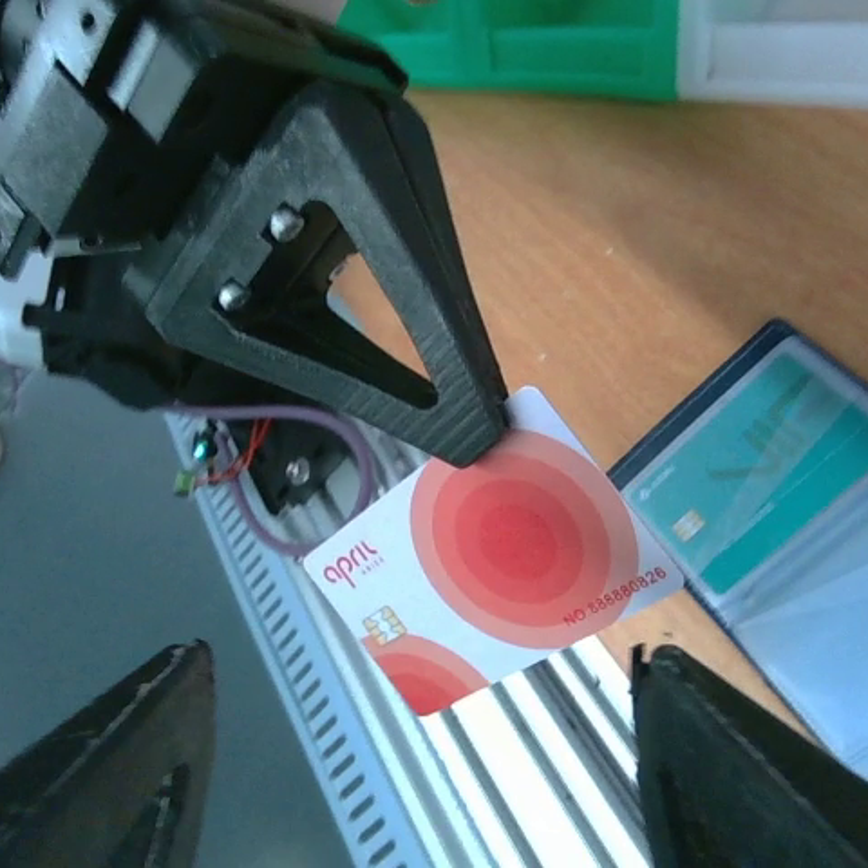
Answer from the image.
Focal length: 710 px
**If a detector's box for the held card located at (494, 561) landed squarely on the teal card located at (767, 474), is the box displaced to the right or left of where it belongs?**
Right

**If the held card located at (494, 561) and the teal card located at (767, 474) were towed in a line straight toward the camera, would the held card located at (494, 561) be in front?**
Yes

**If the aim is to nudge the teal card located at (767, 474) so it ends up further from the held card located at (494, 561), should the gripper contact the teal card located at (767, 474) on its left or right side from the camera's perspective?**
Left

**Suppose a depth-based mist overlay is applied to the picture. Which of the held card located at (494, 561) or the teal card located at (767, 474) would be hidden less by the mist?**
The held card

